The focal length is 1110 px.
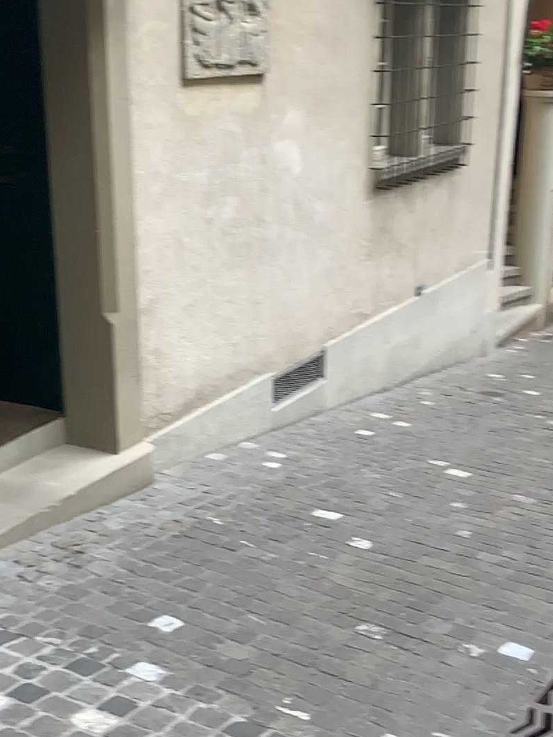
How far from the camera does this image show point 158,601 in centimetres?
383

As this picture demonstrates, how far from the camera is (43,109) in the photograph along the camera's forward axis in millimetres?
4809

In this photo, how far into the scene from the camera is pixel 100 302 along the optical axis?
15.8 ft

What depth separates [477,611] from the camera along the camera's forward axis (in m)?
4.02

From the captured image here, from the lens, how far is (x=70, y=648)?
3400mm

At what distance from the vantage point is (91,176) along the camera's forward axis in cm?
469

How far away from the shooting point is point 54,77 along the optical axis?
472 cm

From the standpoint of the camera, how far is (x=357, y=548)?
4.51 m
